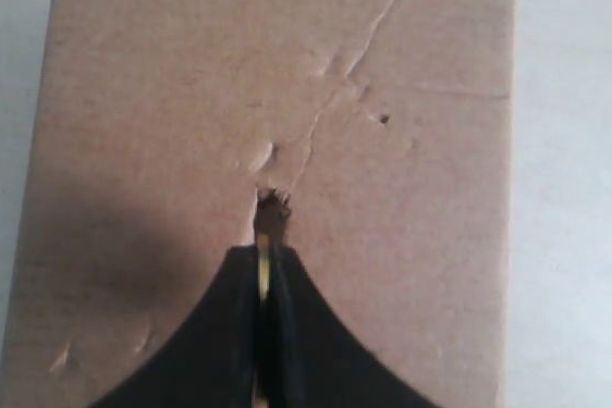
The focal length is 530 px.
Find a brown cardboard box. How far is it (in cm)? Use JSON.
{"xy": [243, 70], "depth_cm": 15.0}
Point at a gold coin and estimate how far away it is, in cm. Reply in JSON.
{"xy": [264, 276], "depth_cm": 10.1}
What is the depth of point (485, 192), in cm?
15.2
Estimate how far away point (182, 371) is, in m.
0.070
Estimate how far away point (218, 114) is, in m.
0.148
